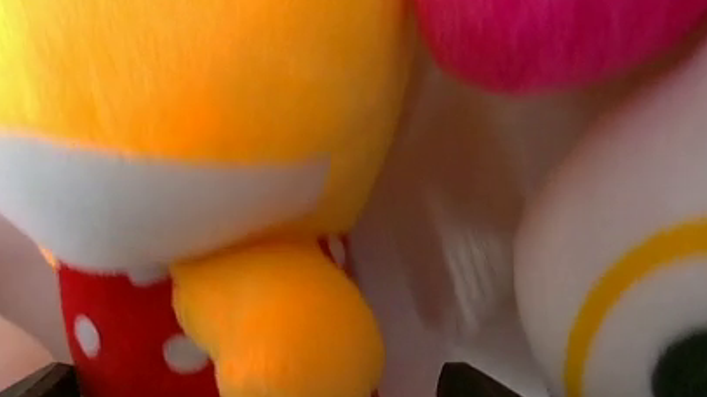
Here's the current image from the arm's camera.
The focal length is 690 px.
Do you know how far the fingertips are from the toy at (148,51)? ~0.077 m
